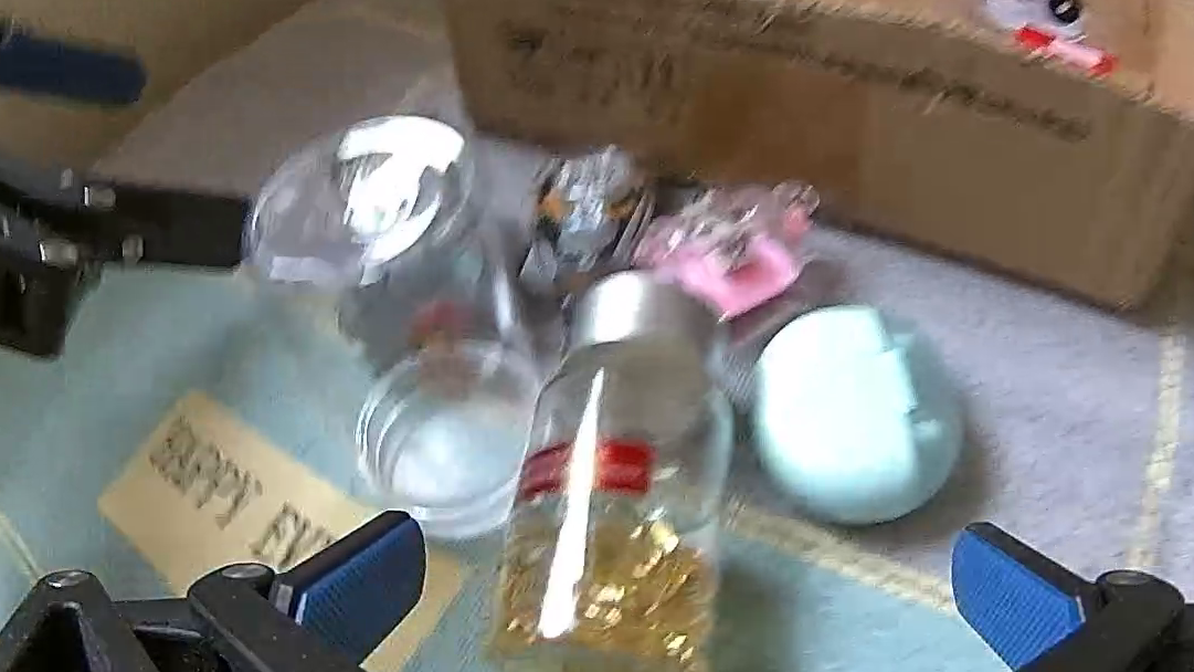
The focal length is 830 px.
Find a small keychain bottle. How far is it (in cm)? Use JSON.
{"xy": [611, 560], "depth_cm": 13.2}
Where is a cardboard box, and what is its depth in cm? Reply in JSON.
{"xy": [863, 82], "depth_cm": 21.2}
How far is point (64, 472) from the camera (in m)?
0.202
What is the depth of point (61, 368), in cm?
22.9
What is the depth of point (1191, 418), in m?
0.205
